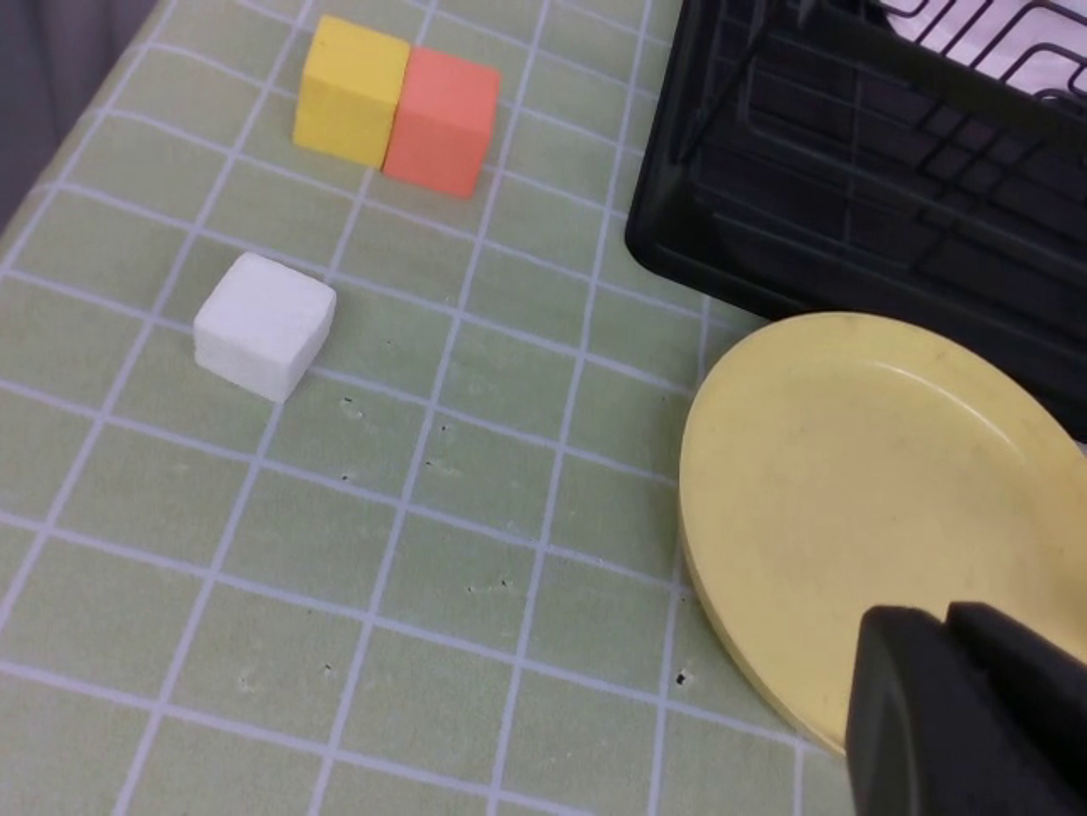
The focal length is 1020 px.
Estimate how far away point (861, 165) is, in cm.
47.9
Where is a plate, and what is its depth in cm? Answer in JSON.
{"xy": [867, 466], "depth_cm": 40.4}
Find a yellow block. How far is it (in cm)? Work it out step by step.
Position in the image: (352, 75)
Edges: (303, 79), (397, 102)
Apparent size = sqrt((397 - 303)^2 + (102 - 79)^2) = 97 px
True size: about 3.5 cm
Depth = focal length * true size / apparent size = 1020 * 3.5 / 97 = 36.8 cm
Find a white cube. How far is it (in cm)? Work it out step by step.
Position in the image: (262, 327)
Edges: (234, 380), (289, 269)
Apparent size = sqrt((289 - 234)^2 + (380 - 269)^2) = 124 px
True size: about 4.1 cm
Depth = focal length * true size / apparent size = 1020 * 4.1 / 124 = 33.7 cm
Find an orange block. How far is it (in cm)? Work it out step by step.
Position in the image: (444, 126)
Edges: (428, 186), (460, 58)
Apparent size = sqrt((460 - 428)^2 + (186 - 58)^2) = 132 px
True size: about 5.1 cm
Depth = focal length * true size / apparent size = 1020 * 5.1 / 132 = 39.4 cm
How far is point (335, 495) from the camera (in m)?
0.337
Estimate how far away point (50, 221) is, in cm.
36.2
